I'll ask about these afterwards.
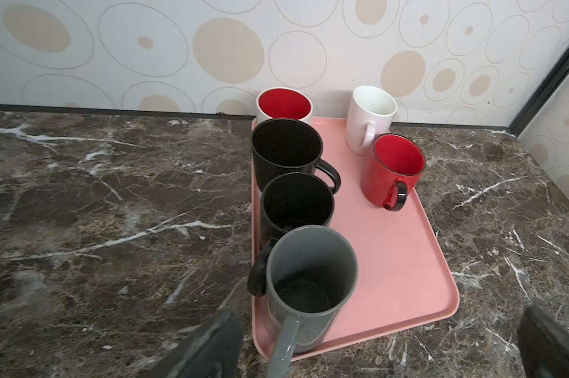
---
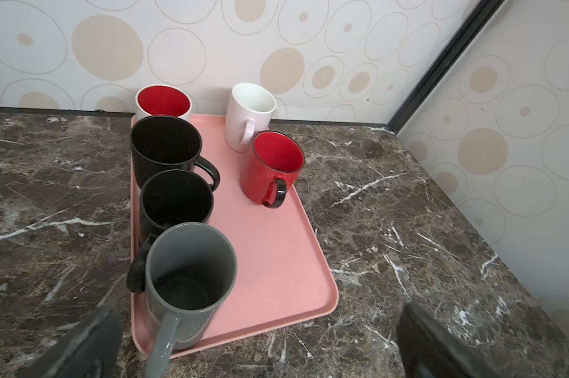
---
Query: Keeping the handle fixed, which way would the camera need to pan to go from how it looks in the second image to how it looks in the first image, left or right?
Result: left
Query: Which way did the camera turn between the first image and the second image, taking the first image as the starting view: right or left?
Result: right
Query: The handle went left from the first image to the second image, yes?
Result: yes
